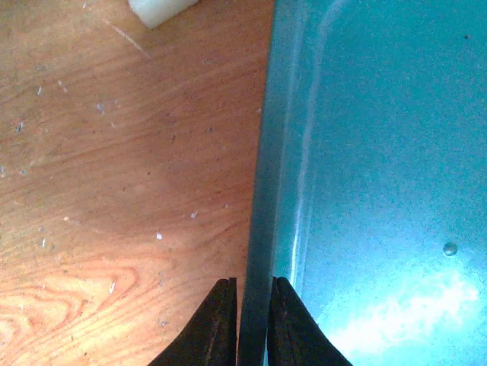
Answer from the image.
[request] Should you shift left or right to be lined up with the teal bin at pixel x=369, y=213?
[reply] Right
[request] how far ahead along the gripper direction is the teal bin at pixel x=369, y=213
[reply] About 4 cm
